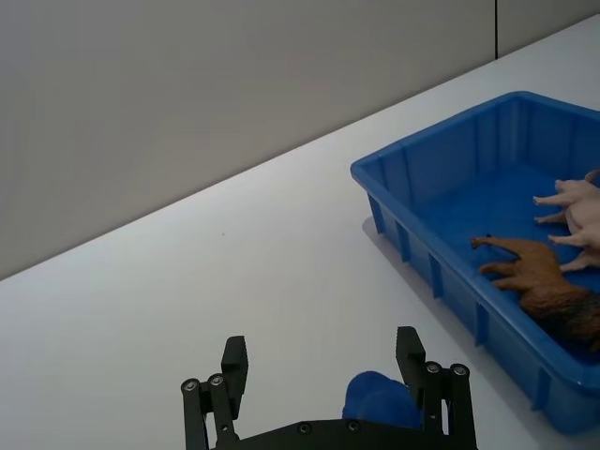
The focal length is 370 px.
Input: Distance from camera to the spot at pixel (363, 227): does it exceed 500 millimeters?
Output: No.
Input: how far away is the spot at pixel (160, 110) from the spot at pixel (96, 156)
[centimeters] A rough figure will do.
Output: 10 centimeters.
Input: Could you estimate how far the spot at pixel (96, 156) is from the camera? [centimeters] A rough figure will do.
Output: 45 centimeters.
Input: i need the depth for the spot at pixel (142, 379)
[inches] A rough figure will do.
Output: 11 inches.
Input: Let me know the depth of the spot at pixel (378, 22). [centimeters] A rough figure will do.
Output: 49 centimeters.
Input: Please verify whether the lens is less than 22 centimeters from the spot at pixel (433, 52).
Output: No.
